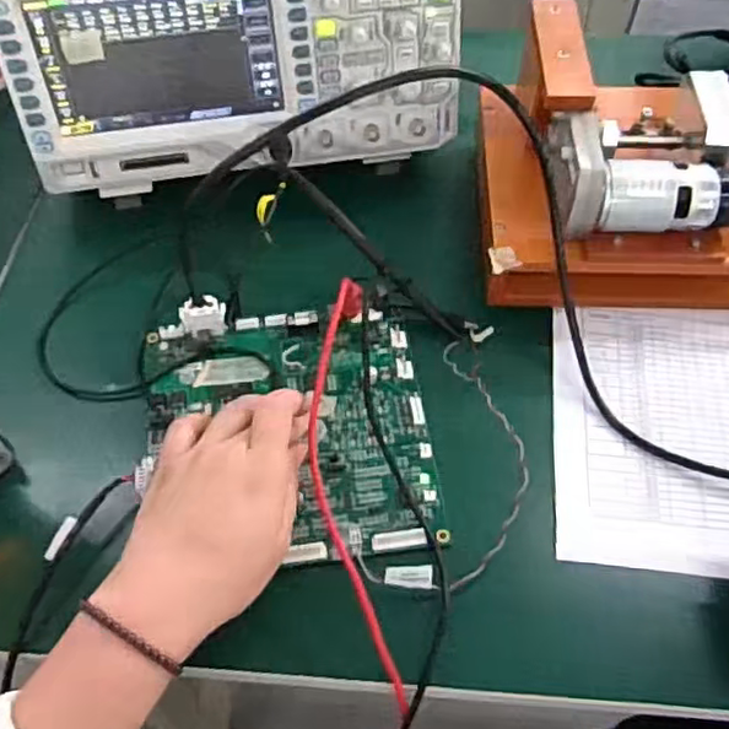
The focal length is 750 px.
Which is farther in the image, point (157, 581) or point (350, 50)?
point (350, 50)

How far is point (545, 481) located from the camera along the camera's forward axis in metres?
0.466

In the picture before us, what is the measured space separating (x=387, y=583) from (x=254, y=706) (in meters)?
0.791

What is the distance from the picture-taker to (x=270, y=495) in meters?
0.378

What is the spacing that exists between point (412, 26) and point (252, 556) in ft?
1.223

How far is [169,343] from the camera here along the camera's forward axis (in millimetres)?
518

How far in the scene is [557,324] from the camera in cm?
52.8

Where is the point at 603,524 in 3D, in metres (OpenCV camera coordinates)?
(0.142, 0.095, 0.448)

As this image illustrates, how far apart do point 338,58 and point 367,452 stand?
276mm

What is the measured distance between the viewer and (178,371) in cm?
50.7

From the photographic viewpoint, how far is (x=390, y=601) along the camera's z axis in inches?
16.10

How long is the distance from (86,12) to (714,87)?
1.360 feet

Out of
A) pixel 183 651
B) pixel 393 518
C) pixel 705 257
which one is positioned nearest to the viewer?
pixel 183 651

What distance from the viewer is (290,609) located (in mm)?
419

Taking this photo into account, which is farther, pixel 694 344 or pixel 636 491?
pixel 694 344

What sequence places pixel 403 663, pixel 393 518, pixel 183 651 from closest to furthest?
pixel 183 651
pixel 403 663
pixel 393 518

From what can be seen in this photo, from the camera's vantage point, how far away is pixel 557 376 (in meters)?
0.510

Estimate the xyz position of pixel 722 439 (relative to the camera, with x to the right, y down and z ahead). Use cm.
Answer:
(22.9, 4.8, 48.1)

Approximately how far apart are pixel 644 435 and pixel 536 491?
0.276 feet

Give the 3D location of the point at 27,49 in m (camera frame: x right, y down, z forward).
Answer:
(-0.220, -0.205, 0.491)

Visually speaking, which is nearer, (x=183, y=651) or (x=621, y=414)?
(x=183, y=651)

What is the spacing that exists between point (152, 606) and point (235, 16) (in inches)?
15.06

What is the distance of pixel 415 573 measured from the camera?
41.2cm
